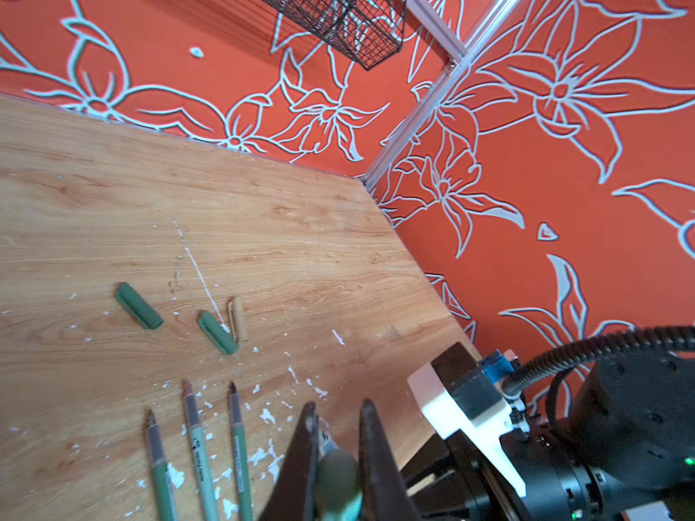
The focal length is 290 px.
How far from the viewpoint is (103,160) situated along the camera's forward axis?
1.279ft

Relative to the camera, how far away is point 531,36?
2.169ft

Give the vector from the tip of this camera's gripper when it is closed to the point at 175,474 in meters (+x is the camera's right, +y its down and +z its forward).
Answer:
(-0.143, 0.125, 0.152)

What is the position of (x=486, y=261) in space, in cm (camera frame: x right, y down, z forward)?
(34.4, 0.1, 75.3)

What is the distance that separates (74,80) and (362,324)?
55.4 centimetres

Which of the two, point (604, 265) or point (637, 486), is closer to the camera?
point (637, 486)

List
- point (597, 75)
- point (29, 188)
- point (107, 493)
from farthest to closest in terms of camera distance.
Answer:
point (597, 75) → point (29, 188) → point (107, 493)

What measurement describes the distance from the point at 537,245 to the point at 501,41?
0.459 metres

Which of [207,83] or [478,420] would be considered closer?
[478,420]

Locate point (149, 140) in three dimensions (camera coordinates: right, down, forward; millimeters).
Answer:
(-335, -189, 468)

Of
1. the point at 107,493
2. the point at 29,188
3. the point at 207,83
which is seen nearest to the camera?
the point at 107,493

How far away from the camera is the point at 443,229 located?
821 mm

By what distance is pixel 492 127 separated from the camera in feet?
2.377

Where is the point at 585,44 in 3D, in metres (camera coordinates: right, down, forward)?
(0.474, -0.405, 0.601)

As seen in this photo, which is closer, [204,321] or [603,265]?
[204,321]

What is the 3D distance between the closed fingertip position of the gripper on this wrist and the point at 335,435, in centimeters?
30.3

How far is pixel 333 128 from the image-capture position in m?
0.713

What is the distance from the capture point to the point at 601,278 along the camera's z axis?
2.002ft

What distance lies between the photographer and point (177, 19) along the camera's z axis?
0.403 meters

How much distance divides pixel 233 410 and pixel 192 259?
0.191 metres

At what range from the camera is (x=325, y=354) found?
42.6 cm

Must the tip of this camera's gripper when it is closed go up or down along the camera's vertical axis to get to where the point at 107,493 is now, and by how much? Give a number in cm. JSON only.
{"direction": "down", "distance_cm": 11.9}

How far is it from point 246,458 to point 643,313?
0.713m

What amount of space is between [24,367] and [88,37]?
0.399 meters

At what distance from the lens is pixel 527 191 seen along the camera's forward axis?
0.684 m

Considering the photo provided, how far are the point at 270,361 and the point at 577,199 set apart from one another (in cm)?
66.8

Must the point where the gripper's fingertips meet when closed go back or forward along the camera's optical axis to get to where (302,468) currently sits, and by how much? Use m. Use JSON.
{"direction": "back", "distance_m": 0.027}
